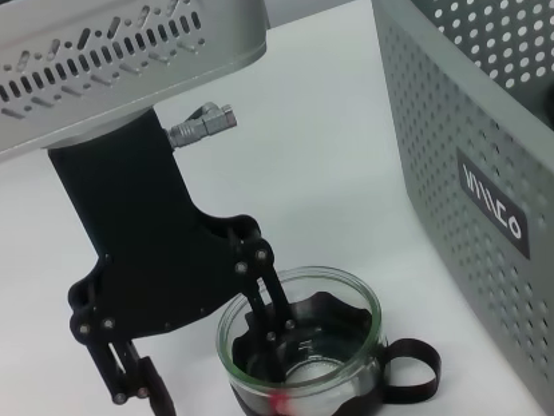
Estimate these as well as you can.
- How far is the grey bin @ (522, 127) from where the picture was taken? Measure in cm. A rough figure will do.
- About 25 cm.
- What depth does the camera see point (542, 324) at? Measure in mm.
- About 305 mm.
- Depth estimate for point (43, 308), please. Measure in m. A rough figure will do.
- About 0.48 m.
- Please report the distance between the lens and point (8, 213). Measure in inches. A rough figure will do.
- About 22 in.
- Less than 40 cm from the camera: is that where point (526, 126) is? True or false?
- True.
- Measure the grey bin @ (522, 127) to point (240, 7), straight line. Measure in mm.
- About 95 mm.
